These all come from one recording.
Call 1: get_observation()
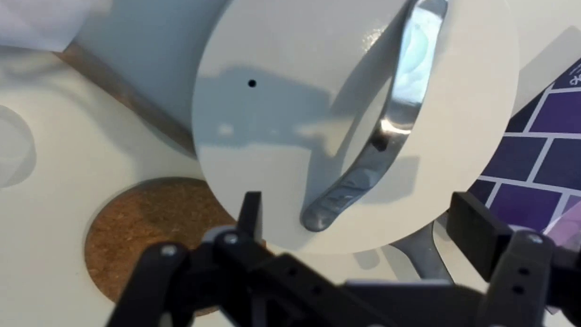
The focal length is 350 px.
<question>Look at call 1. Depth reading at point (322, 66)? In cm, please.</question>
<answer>18.7</answer>
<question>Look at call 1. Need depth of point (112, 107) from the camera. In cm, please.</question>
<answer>30.1</answer>
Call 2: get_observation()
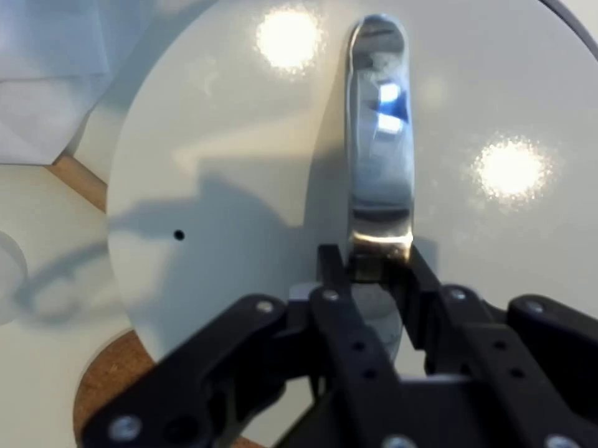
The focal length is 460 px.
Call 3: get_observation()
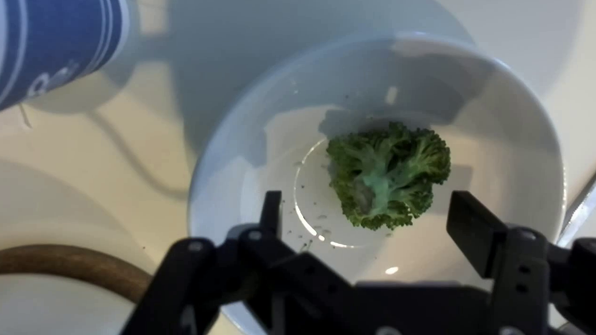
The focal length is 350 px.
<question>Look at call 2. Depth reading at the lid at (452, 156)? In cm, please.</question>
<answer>17.0</answer>
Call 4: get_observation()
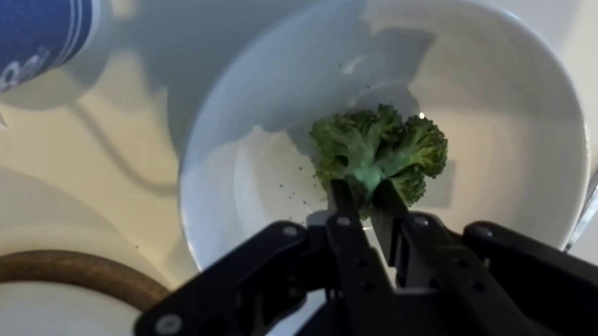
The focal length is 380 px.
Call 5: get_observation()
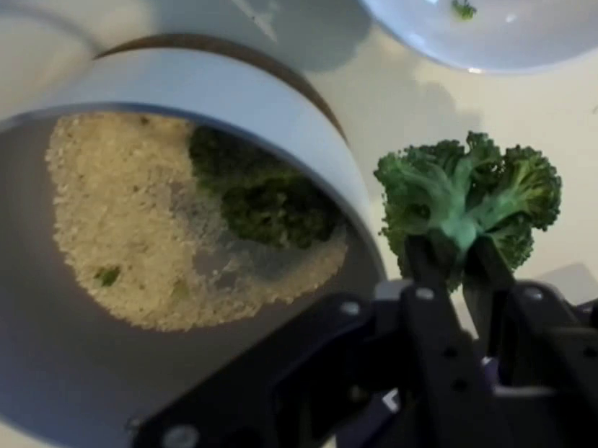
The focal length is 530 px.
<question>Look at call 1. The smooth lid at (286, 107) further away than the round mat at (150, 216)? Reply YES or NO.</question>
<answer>NO.</answer>
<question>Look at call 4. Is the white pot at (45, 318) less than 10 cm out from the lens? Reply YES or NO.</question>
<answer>NO.</answer>
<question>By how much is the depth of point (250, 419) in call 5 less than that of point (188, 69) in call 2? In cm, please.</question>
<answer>6.9</answer>
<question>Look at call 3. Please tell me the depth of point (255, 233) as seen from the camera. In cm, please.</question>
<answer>11.8</answer>
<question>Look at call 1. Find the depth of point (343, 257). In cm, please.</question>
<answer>43.2</answer>
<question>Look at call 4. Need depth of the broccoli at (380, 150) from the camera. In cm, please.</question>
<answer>17.6</answer>
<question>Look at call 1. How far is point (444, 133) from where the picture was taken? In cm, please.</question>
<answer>22.8</answer>
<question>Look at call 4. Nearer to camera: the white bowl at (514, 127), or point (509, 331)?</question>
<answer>point (509, 331)</answer>
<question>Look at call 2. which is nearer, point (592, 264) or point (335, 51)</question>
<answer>point (335, 51)</answer>
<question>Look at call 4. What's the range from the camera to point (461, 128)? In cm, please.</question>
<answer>20.5</answer>
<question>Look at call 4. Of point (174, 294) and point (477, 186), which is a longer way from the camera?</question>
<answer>point (477, 186)</answer>
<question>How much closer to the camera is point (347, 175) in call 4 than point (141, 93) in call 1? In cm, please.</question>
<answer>12.8</answer>
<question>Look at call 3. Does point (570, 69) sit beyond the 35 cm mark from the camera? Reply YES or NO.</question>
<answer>NO.</answer>
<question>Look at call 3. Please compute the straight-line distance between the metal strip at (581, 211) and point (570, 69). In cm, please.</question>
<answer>9.7</answer>
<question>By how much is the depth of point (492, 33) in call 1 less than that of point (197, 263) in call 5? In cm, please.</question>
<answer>14.3</answer>
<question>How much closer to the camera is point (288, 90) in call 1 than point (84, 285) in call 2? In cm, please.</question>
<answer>14.2</answer>
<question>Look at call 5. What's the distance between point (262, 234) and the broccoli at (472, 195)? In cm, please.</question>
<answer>14.8</answer>
